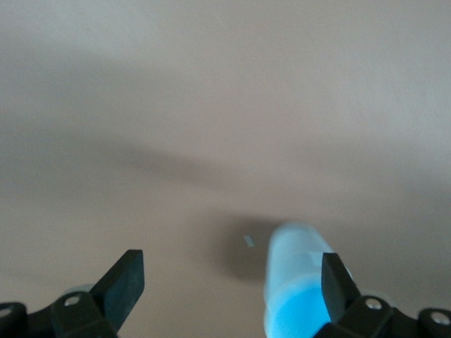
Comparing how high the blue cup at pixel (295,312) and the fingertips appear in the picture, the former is lower.
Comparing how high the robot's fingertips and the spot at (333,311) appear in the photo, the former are higher.
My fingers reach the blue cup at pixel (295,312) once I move 1.5 in right, 1.6 in down and 0.9 in forward.
